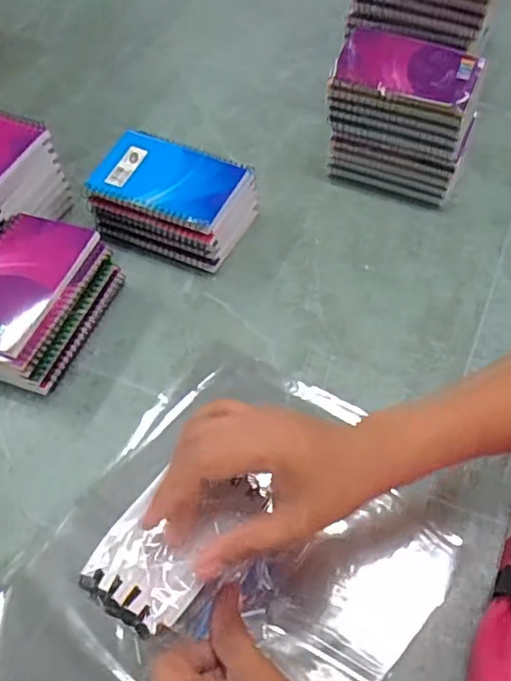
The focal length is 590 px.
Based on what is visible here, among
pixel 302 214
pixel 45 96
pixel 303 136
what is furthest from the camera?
pixel 45 96

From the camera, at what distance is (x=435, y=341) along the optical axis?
1.704 ft

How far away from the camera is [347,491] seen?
285mm

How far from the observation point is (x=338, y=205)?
2.003ft

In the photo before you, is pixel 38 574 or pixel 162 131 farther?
pixel 162 131

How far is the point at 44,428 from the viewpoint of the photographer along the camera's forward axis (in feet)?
1.64

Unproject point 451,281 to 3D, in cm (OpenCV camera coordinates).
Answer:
(19.0, -5.6, 55.3)

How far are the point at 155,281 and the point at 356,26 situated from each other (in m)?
0.32

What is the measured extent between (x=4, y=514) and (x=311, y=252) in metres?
0.35

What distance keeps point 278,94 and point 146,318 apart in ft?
1.14

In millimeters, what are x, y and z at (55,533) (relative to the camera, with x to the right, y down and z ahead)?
(-147, 145, 451)

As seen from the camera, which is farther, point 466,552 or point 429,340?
point 429,340

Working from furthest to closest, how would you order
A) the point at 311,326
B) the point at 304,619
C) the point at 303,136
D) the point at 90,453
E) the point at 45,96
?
the point at 45,96
the point at 303,136
the point at 311,326
the point at 90,453
the point at 304,619

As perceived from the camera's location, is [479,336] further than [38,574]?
Yes

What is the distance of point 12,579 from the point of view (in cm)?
43.2

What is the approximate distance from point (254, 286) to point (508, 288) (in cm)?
24.4

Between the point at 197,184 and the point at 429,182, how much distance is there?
0.23 metres

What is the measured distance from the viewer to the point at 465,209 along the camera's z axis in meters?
0.60

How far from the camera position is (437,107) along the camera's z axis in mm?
522

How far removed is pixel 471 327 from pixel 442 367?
0.05m

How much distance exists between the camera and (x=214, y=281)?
57.1 centimetres

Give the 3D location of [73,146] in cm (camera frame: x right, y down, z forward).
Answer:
(-20.7, -22.4, 72.4)

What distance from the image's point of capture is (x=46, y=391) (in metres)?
0.52
